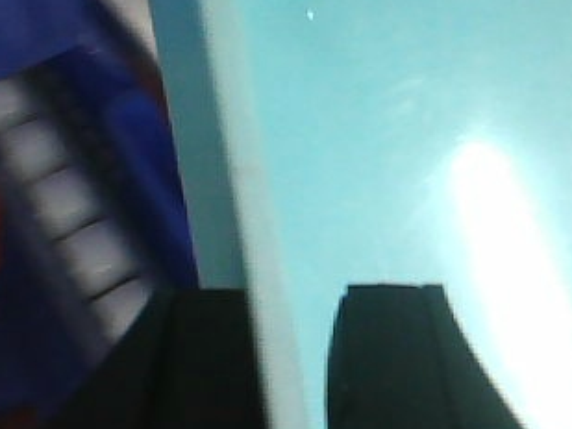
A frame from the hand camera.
A straight line from the surface at 552,76 to the surface at 504,93 would be 1.4 centimeters long.
Along the optical axis, the surface at 532,134 is offset behind the surface at 204,418 by 11.9 centimeters.
Measured from the camera, the farther of the surface at 4,76 and the surface at 504,93 is the surface at 4,76.
